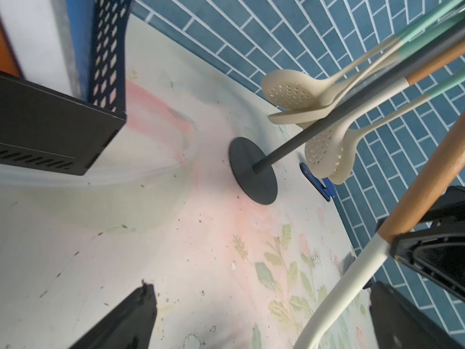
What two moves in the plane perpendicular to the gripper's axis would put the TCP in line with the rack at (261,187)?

Left 0.1 cm and down 16.2 cm.

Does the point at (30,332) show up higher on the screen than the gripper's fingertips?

No.

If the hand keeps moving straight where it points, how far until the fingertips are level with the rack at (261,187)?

~31.2 cm.

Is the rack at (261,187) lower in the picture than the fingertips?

No.

